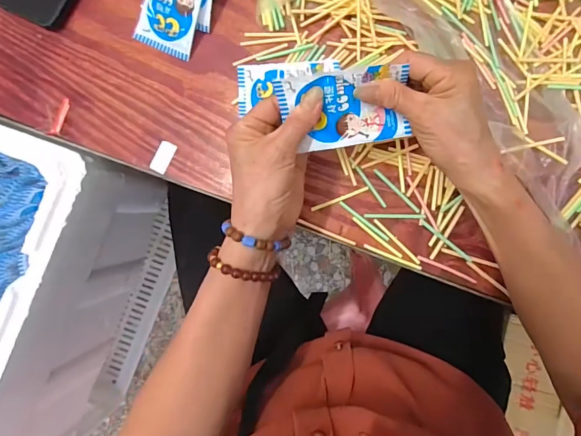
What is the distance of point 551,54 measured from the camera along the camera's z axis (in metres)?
0.347

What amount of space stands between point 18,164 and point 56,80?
0.317 feet

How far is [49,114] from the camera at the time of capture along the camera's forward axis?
17.01 inches

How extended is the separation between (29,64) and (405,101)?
1.334ft

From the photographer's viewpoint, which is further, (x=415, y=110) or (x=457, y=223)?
(x=457, y=223)

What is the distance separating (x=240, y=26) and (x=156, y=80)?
108 millimetres

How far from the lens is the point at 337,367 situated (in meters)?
0.396

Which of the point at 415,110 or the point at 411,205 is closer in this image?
the point at 415,110

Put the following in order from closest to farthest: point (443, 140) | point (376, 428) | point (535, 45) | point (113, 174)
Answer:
point (443, 140) → point (376, 428) → point (535, 45) → point (113, 174)

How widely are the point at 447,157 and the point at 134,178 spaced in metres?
0.403

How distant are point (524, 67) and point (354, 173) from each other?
0.690 feet

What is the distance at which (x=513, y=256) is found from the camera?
0.281 metres

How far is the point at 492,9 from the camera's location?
0.355m

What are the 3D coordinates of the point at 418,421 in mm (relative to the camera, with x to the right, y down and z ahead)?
(121, 184, 360)

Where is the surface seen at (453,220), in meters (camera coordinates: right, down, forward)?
(0.166, 0.001, 0.366)

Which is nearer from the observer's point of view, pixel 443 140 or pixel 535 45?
pixel 443 140

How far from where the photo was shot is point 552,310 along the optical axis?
10.85 inches

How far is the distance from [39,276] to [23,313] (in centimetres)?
3.8

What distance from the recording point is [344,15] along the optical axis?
37.5cm

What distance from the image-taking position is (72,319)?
0.510 m

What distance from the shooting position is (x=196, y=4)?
0.382m

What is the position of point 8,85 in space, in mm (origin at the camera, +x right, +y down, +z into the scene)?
(-297, -145, 435)

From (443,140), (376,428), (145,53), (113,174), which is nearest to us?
(443,140)
